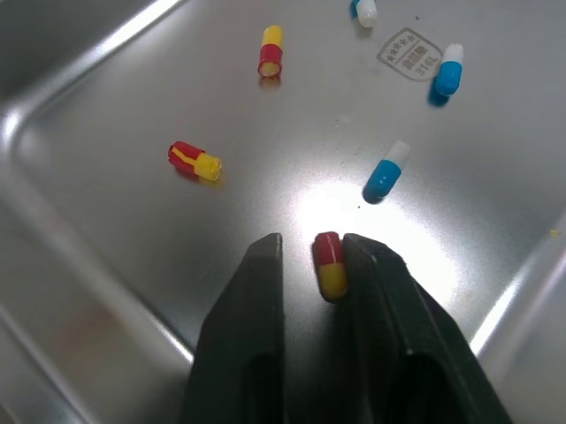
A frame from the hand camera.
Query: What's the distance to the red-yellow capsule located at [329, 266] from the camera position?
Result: 10 cm
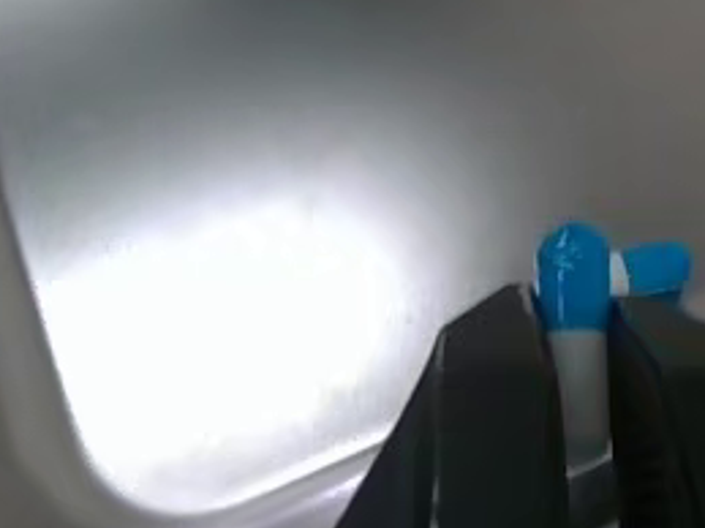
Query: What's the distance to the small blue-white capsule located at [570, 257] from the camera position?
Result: 10 cm
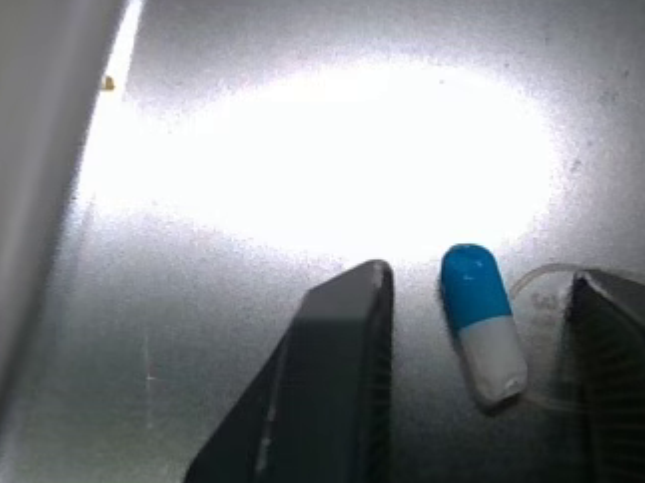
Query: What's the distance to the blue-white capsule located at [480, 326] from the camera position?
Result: 10 cm
